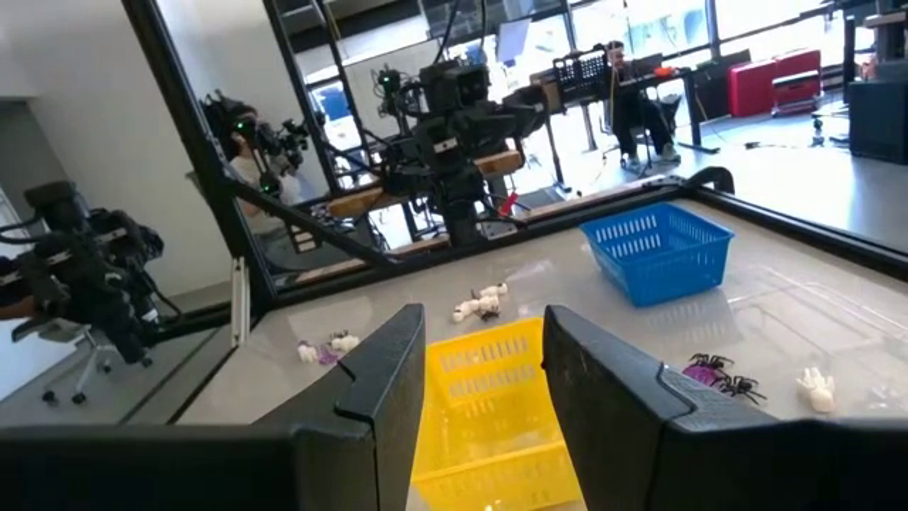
### To grab the blue basket located at x=683, y=271, do I steer left or right? Tell me briefly.
From what I can see, right.

### How far is the blue basket located at x=683, y=271 from me, looking through this camera? Tell me briefly.
Somewhere near 44.5 centimeters.

### Please estimate the fingertips' distance from the orange rectangular plastic basket located at x=493, y=460. Tell me briefly.
17.2 centimeters.

